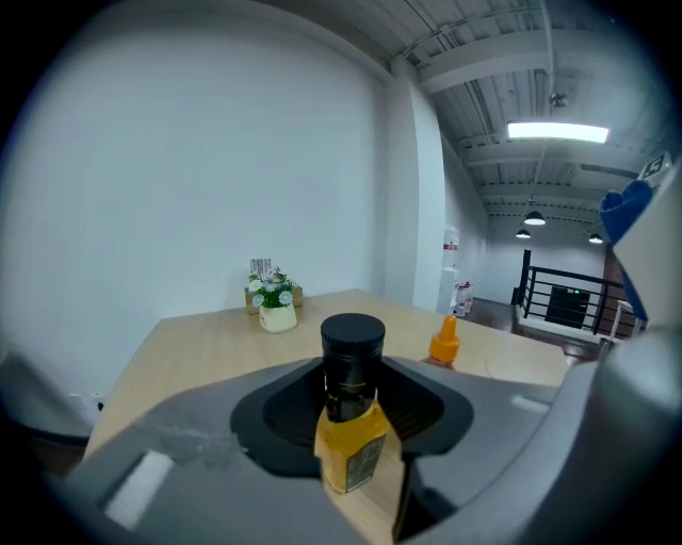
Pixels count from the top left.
Input: Straight-line distance, the upright black-capped amber bottle @ (352, 416) to the spot at (370, 266)?
Output: 98.9 cm.
Input: Determine the distance from the spot at (336, 263) to the spot at (340, 396).
Output: 80.5 cm.
Input: Find the distance between the upright black-capped amber bottle @ (352, 416) and the camera.
Output: 9.5 cm.
Input: what is distance of the spot at (279, 243) to the camera
Output: 68.4 cm.
Input: How far back from the lens is the spot at (370, 266)?
Output: 105.6 cm.
Input: Estimate the real-world distance between the spot at (237, 258) and the spot at (318, 162).
Output: 61.1 cm.
Input: What distance separates the spot at (279, 243) from the spot at (429, 339)?
Output: 68.4 cm.
